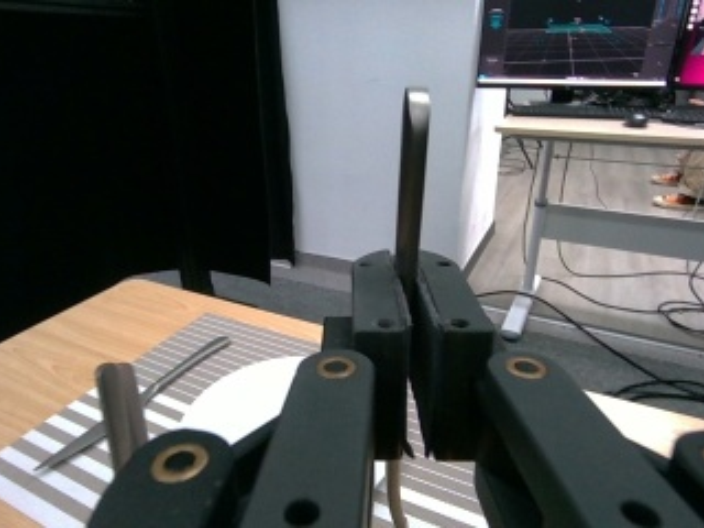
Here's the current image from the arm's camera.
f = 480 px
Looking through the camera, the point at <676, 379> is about 1.46 meters away.
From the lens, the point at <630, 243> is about 1.67 meters away.
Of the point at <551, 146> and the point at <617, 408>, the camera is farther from the point at <551, 146>.
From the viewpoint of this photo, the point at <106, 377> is 0.21 meters away.
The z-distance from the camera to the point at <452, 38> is 1.54 meters.
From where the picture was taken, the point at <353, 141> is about 1.85 meters away.
